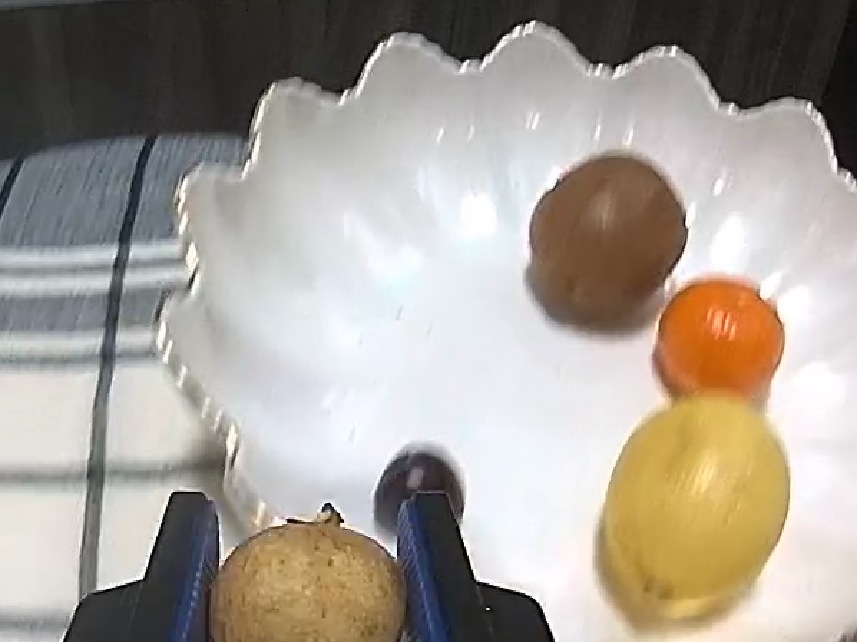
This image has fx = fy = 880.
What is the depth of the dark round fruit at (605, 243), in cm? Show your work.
Actual size ~ 5.5 cm
Edges: (550, 188), (657, 295)
Size in the image = sqrt((657 - 550)**2 + (295 - 188)**2) = 151 px
Depth = focal length * actual size / size in the image = 880 * 5.5 / 151 = 32.1 cm
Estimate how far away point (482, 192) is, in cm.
36.0
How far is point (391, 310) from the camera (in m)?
0.328
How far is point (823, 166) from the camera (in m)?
0.317
